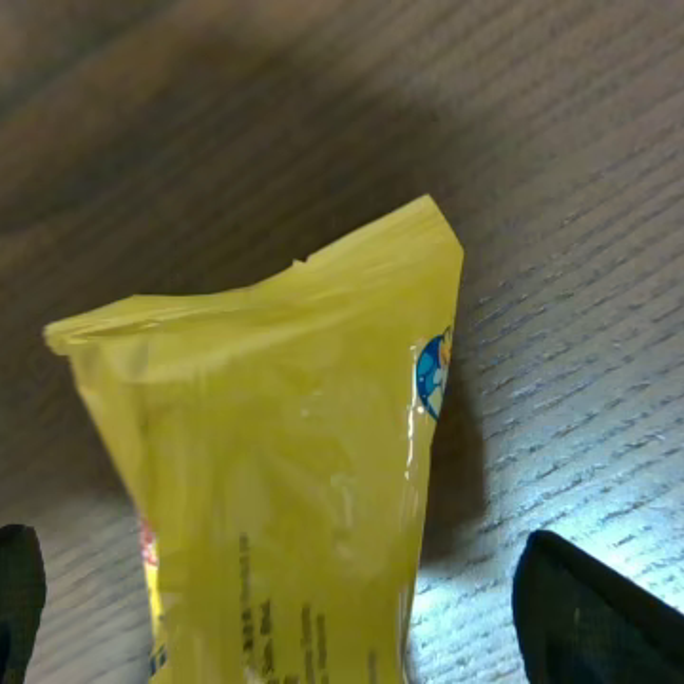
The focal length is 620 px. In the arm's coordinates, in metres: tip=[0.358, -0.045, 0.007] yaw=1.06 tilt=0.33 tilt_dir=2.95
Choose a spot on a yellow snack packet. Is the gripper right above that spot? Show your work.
Yellow snack packet: pixel (263, 386)
Where the gripper would land: (269, 561)
Error right in the image ≈ -0.001 m
Error up in the image ≈ 0.028 m
Image right, in the arm's axes = (cos(yaw), sin(yaw)) = (cos(1.06), sin(1.06)) = (0.489, 0.872)
Image up, in the arm's axes = (-sin(yaw), cos(yaw)) = (-0.872, 0.489)
Move = error right * image right + error up * image up = -0.001 * (0.489, 0.872) + 0.028 * (-0.872, 0.489) = (-0.025, 0.013) m
New position = tip + move = (0.358, -0.045) + (-0.025, 0.013) = (0.333, -0.032) m
Distance to move = sqrt((-0.025)^2 + 0.013^2) = 0.028 m
Lined up (within 0.02 m)? 0.028 >= 0.02, so no
